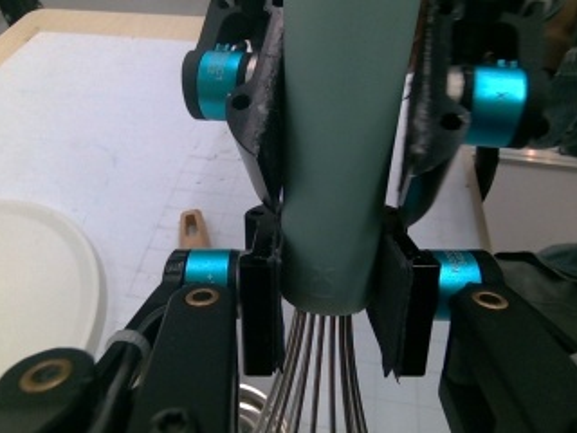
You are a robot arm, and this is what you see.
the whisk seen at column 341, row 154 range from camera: 7.6 centimetres.
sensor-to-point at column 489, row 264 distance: 8.0 centimetres.
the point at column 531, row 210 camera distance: 107.9 centimetres.
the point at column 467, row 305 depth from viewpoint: 6.9 centimetres.
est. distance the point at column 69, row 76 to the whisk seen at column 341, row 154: 45.2 centimetres.
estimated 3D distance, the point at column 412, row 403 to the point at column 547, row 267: 25.3 centimetres.
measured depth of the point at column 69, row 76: 42.5 centimetres.
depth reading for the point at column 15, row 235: 28.0 centimetres.
